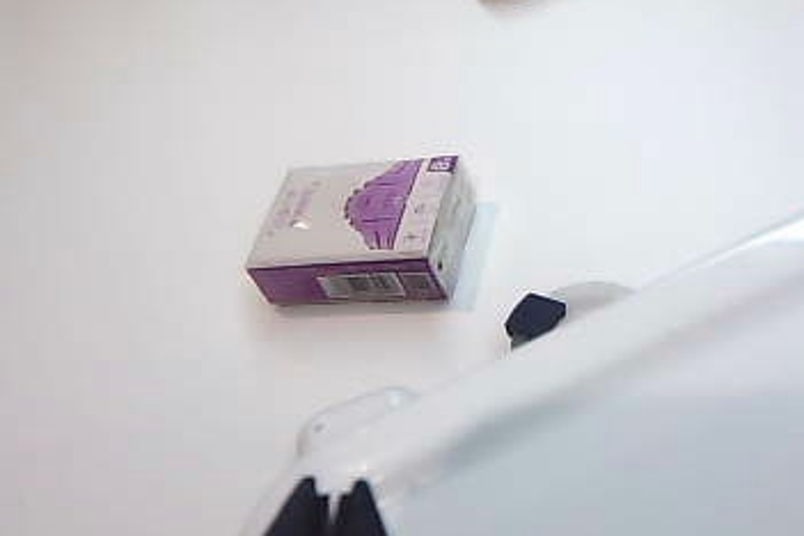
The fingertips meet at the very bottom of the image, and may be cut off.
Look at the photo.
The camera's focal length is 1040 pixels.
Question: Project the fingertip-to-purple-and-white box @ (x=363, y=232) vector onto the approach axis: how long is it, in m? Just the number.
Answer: 0.24

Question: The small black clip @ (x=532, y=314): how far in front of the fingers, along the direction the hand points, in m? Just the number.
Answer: 0.20

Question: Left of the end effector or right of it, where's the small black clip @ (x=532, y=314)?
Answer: right

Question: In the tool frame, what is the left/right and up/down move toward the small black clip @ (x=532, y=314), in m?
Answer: 0.04 to the right and 0.15 down

